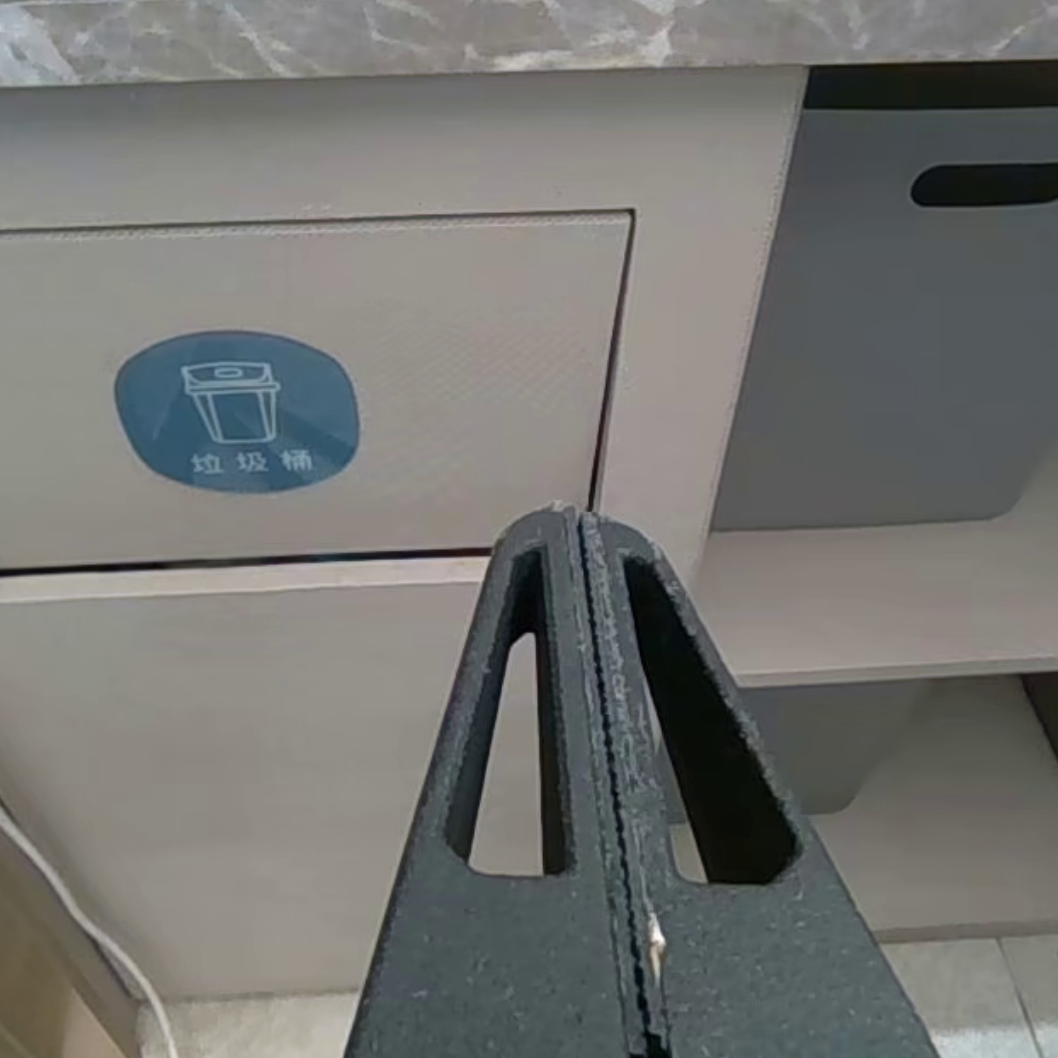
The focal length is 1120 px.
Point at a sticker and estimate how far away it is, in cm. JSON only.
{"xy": [232, 395], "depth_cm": 46.3}
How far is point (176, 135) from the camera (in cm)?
36.6
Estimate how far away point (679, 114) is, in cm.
37.2
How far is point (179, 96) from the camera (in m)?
0.35
